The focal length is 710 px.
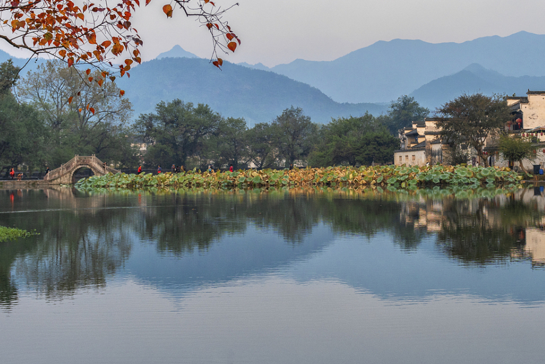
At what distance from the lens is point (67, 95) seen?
253ft

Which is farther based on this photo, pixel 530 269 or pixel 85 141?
pixel 85 141

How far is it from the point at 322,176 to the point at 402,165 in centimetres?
707

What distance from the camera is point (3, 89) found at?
6853 cm

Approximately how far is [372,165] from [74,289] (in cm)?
5669

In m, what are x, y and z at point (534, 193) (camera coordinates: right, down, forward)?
(14.24, 0.63, 37.51)

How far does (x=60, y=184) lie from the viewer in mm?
68473

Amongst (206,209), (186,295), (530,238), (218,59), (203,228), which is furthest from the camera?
(206,209)

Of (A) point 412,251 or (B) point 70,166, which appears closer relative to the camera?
(A) point 412,251

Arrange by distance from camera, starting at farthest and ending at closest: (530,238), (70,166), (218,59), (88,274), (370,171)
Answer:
(70,166)
(370,171)
(530,238)
(88,274)
(218,59)

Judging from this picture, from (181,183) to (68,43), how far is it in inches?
2028

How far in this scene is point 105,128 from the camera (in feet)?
257

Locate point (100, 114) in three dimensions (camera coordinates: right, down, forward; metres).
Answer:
(-18.69, -7.61, 80.10)

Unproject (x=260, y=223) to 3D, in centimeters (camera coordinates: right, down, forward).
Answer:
(-33, 128, 2284)

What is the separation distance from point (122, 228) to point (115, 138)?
57.5 meters

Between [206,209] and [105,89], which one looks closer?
[206,209]

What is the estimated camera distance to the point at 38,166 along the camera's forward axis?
236 ft

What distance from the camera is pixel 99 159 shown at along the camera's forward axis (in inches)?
2972

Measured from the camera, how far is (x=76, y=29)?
673cm

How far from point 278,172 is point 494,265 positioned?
48.5 m

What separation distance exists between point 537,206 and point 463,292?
61.0 ft

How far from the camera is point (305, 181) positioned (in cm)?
5640

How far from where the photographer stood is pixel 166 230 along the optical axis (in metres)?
21.4
